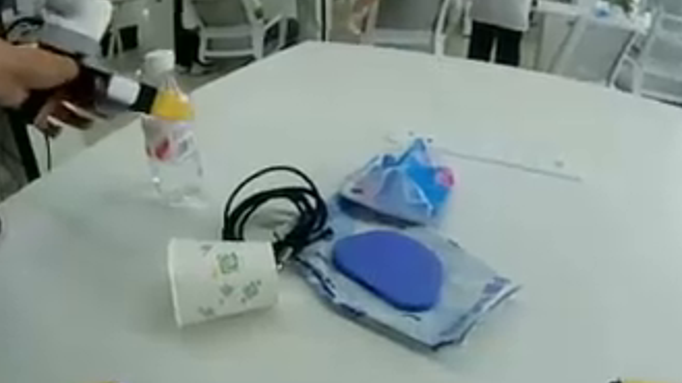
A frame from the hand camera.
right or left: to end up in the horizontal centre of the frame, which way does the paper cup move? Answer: right
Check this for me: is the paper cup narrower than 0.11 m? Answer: yes
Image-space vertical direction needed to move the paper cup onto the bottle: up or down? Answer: up
